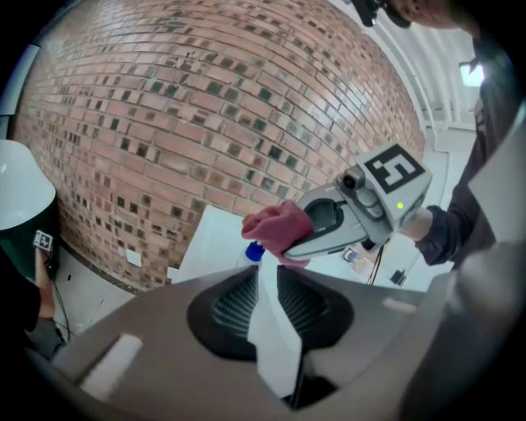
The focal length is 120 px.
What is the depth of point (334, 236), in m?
0.130
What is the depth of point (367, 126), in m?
0.506
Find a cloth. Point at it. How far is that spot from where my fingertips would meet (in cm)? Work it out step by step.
Where the fingertips would meet: at (273, 265), depth ≈ 11.0 cm
Cloth: at (280, 225), depth ≈ 12.8 cm
Forward = object depth - fingertip depth = 12.8 - 11.0 = 1.8 cm
Right of the fingertips ≈ 0.9 cm
Down from the fingertips ≈ -3.5 cm
Total distance = √(forward² + right² + down²) = √(1.8² + 0.9² + (-3.5)²) = 4.0 cm
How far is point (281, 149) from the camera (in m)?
0.456
